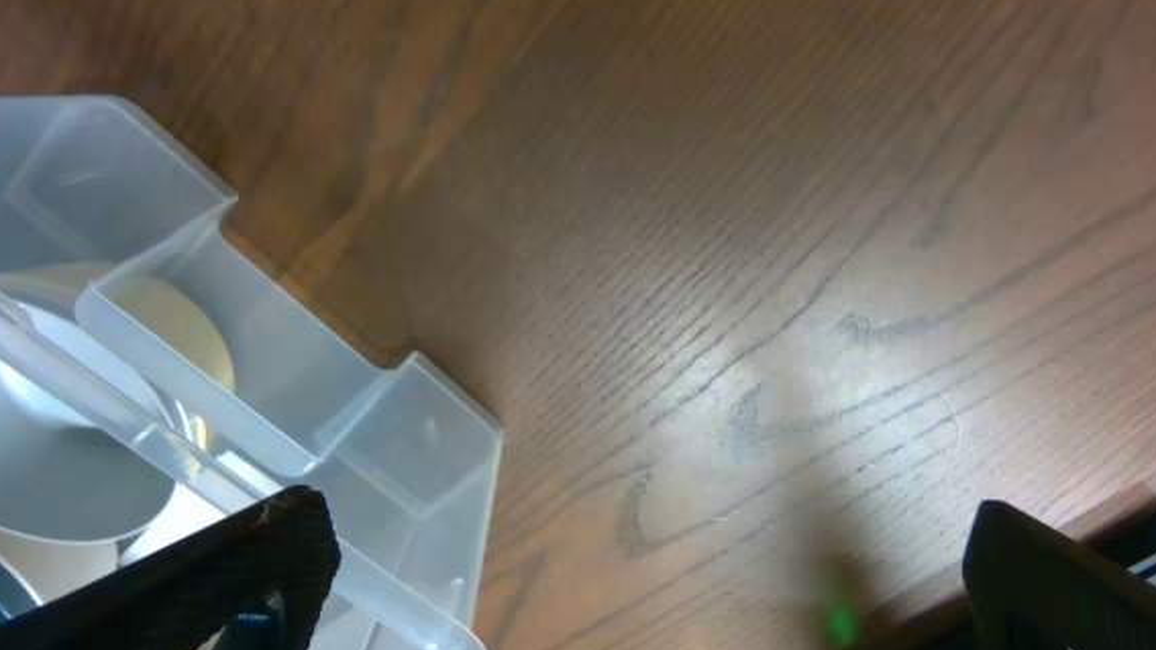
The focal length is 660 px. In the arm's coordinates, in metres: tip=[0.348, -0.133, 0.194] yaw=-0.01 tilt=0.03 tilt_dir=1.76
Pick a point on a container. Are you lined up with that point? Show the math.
Container: pixel (90, 153)
Going straight down, the gripper lands at: (646, 202)
Offset right in the picture ≈ -0.238 m
Offset up in the picture ≈ 0.021 m
Picture right, in the arm's axes = (cos(yaw), sin(yaw)) = (cos(-0.01), sin(-0.01)) = (1.000, -0.010)
Picture up, in the arm's axes = (-sin(yaw), cos(yaw)) = (0.010, 1.000)
Move = offset right · picture right + offset up · picture up = -0.238 · (1.000, -0.010) + 0.021 · (0.010, 1.000) = (-0.238, 0.023) m
Target = tip + move = (0.348, -0.133) + (-0.238, 0.023) = (0.110, -0.110) m
Length of the move = √((-0.238)² + 0.023²) = 0.239 m
Lined up (within 0.02 m)? 0.239 ≥ 0.02, so no
